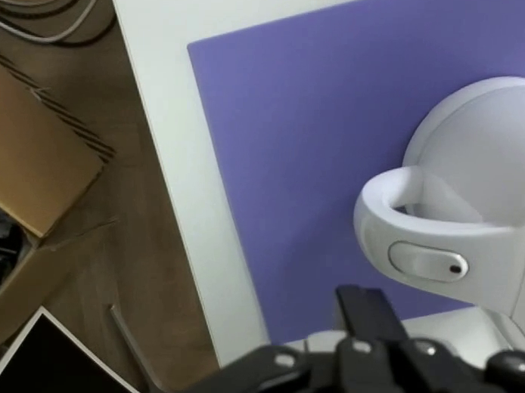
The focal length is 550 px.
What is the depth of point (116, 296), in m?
1.29
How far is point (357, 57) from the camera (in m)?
0.39
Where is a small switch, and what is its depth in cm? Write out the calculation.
Position in the image: (439, 265)
Edges: (389, 255), (467, 271)
Size in the image = √((467 - 389)² + (271 - 255)²) = 80 px
True size ≈ 3.8 cm
Distance from the camera = focal length · true size / size in the image = 550 · 3.8 / 80 = 26.1 cm
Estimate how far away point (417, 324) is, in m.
0.49
